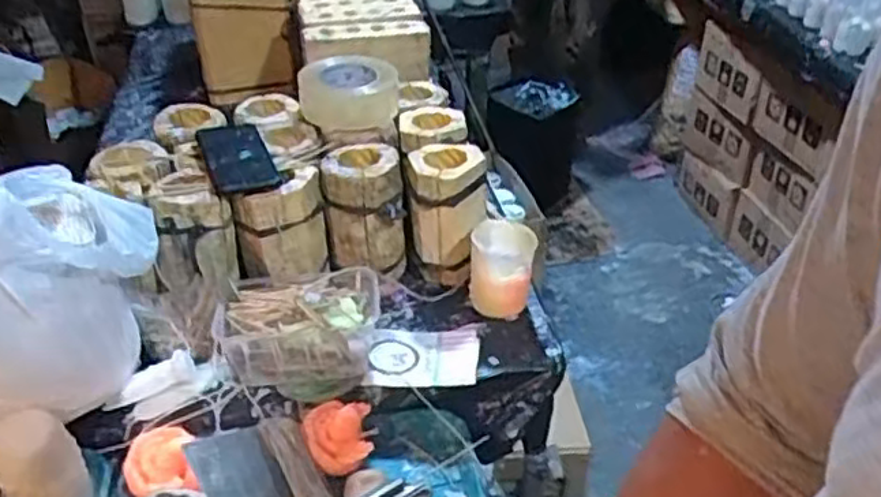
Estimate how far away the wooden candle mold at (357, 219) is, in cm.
98.1
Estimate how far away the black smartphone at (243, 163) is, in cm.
93.4
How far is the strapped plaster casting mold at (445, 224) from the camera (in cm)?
100.3
